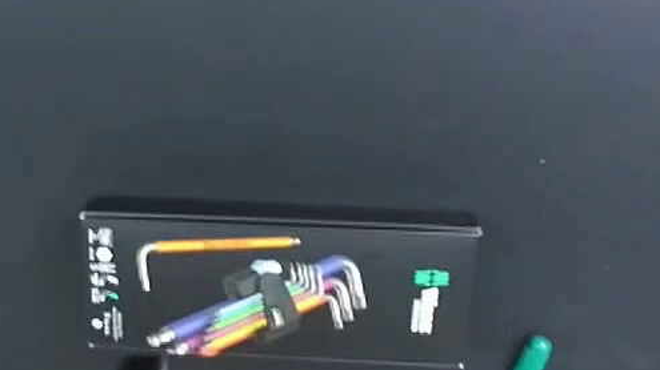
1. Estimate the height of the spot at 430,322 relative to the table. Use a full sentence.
Relative to the table, the height of the spot at 430,322 is 3.4 cm.
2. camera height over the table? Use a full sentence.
The lens's height over the table is 58.5 cm.
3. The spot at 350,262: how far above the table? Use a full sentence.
Relative to the table, the height of the spot at 350,262 is 3.4 cm.
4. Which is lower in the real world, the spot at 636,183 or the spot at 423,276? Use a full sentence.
The one that's lower is the spot at 636,183.
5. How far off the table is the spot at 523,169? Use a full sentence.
Relative to the table, the height of the spot at 523,169 is 0.0 cm.
